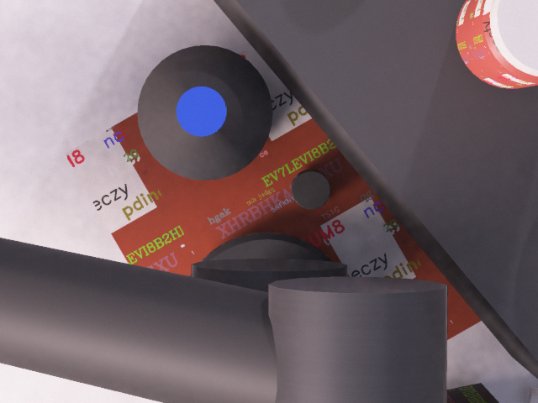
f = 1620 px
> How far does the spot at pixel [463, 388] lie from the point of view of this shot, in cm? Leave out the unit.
128.7
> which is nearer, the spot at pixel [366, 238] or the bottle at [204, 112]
bottle at [204, 112]
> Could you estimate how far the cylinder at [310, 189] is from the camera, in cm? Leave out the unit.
125.6
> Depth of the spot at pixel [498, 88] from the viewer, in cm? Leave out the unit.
98.5
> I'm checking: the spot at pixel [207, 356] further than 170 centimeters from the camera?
Nope
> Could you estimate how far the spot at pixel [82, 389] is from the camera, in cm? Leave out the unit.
129.4
